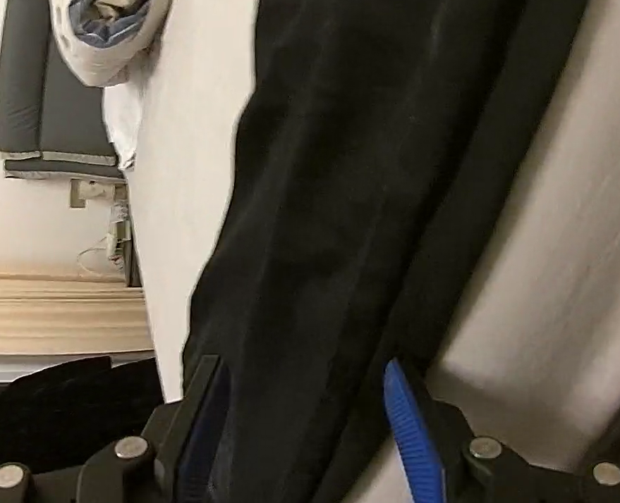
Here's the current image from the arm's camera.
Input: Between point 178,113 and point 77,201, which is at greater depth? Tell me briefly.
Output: In this photo, of point 178,113 and point 77,201, the more distant one is point 77,201.
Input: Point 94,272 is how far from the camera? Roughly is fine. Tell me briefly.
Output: Along the camera's viewing axis, point 94,272 is 2.3 m out.
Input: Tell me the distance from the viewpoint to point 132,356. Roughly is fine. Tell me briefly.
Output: The camera is separated from point 132,356 by 1.9 m.
